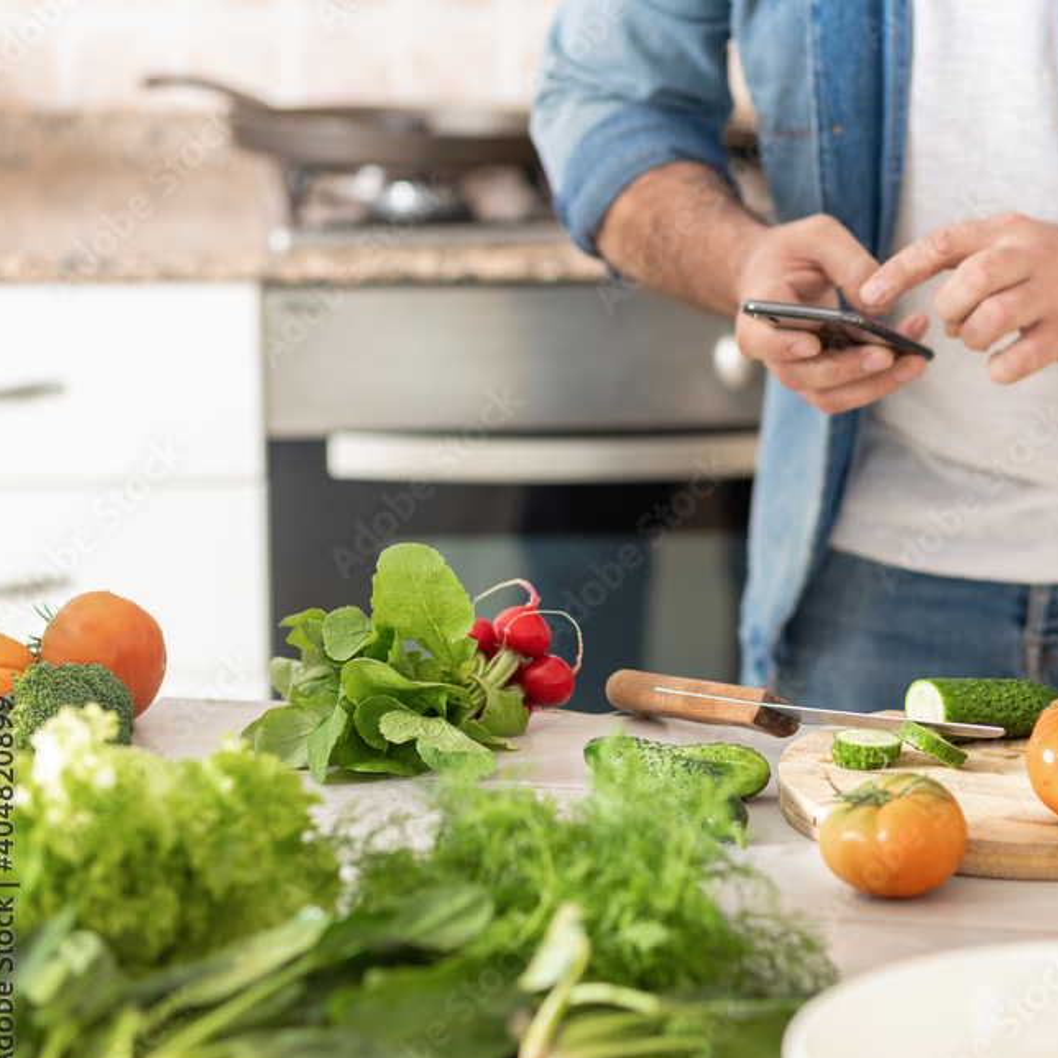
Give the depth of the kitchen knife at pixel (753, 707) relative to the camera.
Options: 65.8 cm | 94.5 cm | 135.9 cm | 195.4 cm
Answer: 135.9 cm
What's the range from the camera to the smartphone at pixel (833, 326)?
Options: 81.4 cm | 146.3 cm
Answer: 146.3 cm
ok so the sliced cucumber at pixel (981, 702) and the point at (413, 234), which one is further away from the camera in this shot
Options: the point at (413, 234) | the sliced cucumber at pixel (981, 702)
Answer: the point at (413, 234)
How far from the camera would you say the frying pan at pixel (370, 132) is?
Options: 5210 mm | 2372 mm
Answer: 2372 mm
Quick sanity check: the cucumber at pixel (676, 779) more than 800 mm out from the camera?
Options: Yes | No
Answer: Yes
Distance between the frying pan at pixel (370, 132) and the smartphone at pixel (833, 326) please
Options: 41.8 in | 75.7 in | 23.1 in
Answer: 41.8 in
